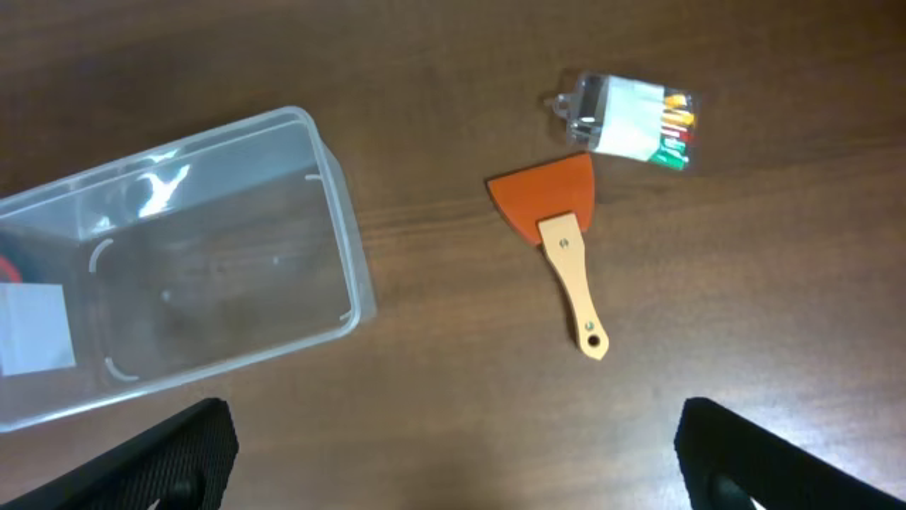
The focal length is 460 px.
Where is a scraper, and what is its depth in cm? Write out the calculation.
Position in the image: (568, 255)
Edge pixels: (537, 167), (590, 358)
Span in pixels = √((590 - 537)² + (358 - 167)²) = 198 px
Actual span ≈ 17.9 cm
Depth = focal length × actual span / span in pixels = 460 × 17.9 / 198 = 41.6 cm
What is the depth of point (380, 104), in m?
0.462
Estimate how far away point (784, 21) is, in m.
0.434
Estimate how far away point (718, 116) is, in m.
0.428
